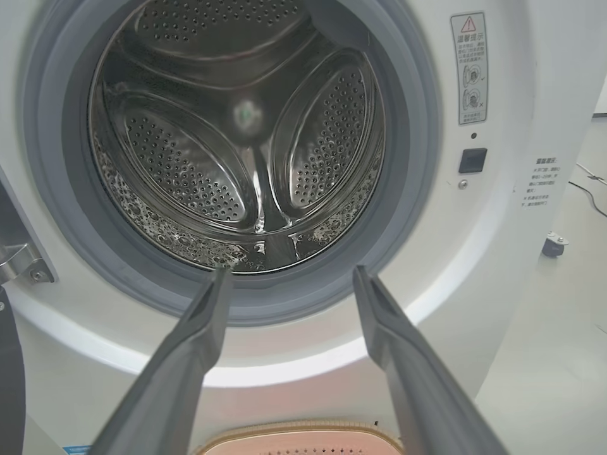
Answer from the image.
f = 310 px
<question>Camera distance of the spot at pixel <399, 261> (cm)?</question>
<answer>30.7</answer>
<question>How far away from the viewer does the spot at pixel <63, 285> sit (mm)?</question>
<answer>262</answer>
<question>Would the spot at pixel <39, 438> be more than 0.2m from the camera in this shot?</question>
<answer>yes</answer>
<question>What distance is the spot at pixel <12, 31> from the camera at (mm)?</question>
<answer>173</answer>
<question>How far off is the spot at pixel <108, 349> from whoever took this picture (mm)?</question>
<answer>292</answer>
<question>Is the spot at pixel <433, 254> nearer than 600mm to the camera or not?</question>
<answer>yes</answer>
